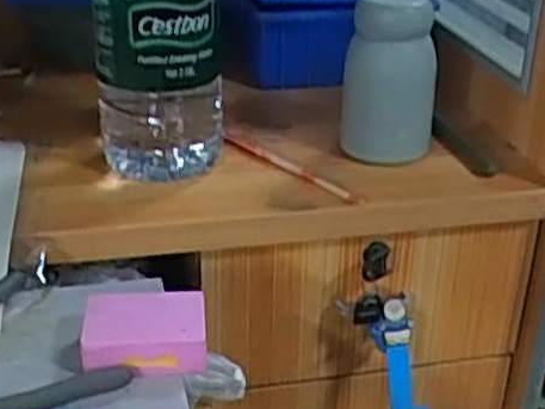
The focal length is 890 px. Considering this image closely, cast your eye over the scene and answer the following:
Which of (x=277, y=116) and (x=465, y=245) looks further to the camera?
(x=277, y=116)

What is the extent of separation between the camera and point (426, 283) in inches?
31.58

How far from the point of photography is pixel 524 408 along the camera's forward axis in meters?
0.900

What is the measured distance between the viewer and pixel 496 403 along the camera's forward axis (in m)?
0.890

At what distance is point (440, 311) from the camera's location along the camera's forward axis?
820mm

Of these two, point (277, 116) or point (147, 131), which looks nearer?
point (147, 131)

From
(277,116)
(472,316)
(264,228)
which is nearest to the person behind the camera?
(264,228)

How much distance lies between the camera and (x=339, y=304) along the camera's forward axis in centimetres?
78.2

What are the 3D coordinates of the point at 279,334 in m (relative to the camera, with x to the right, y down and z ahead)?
(0.007, 0.119, 0.808)

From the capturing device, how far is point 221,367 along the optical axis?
67.1 centimetres

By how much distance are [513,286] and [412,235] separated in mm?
124

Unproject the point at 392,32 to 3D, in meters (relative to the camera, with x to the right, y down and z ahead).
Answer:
(0.108, -0.153, 0.801)

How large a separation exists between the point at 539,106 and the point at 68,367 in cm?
44.6

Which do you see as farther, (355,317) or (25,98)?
(25,98)

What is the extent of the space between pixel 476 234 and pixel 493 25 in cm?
36.9

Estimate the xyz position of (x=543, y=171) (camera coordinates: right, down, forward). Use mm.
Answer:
(239, -29, 787)

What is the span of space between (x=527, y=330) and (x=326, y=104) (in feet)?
1.080

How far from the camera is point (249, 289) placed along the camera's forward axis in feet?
2.551

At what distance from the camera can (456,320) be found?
0.828 metres

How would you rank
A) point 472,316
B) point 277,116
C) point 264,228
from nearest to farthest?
point 264,228 → point 472,316 → point 277,116

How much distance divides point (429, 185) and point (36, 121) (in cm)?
46.1

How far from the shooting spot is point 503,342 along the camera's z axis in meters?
0.848

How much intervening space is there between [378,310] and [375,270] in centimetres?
4.1
